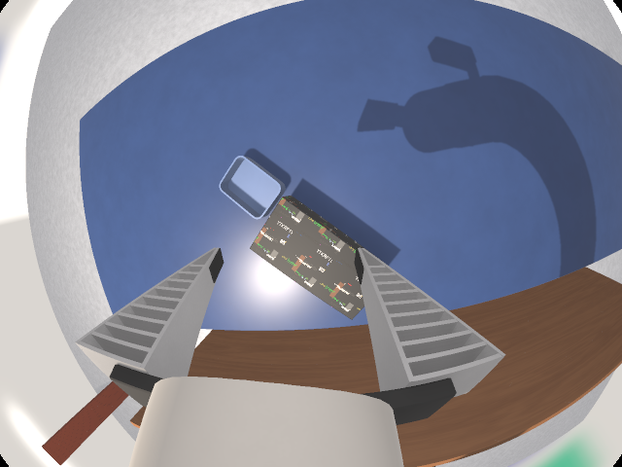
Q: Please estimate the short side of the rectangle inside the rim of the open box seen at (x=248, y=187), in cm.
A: 5.4 cm
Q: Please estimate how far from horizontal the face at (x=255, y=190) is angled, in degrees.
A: 0°
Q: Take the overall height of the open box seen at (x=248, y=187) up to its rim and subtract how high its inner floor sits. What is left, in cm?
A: 2.3 cm
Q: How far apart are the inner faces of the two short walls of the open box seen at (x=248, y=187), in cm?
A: 7.4 cm
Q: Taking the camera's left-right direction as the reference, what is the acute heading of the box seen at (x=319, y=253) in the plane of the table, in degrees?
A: 35°
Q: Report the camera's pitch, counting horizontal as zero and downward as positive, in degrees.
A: 76°
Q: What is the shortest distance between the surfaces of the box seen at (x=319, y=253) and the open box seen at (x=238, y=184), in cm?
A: 1.0 cm
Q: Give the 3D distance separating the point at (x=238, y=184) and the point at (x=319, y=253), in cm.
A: 15.5 cm
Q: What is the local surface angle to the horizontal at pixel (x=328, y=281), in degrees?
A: 0°
